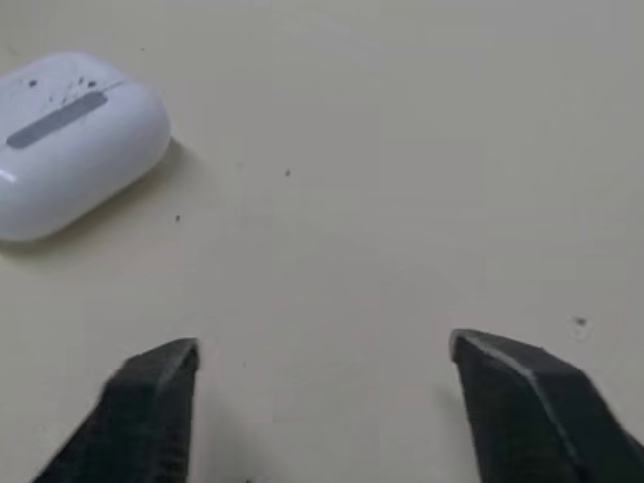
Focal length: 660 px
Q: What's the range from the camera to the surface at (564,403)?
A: Approx. 72 mm.
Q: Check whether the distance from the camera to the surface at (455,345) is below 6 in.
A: Yes.
